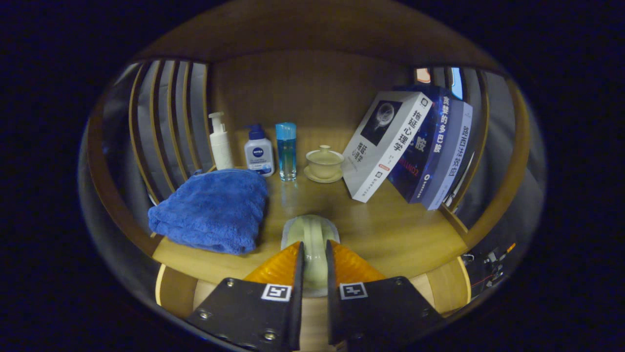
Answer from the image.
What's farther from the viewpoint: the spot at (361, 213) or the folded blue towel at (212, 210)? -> the spot at (361, 213)
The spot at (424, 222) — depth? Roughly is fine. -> about 23 centimetres
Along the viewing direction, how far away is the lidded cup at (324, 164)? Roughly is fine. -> about 31 centimetres
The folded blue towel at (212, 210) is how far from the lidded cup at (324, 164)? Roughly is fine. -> about 22 centimetres
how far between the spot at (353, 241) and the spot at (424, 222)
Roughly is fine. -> about 15 centimetres
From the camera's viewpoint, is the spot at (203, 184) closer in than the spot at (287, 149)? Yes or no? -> yes
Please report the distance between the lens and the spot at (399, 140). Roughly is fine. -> about 22 centimetres
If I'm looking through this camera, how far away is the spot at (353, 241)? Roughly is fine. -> about 21 centimetres
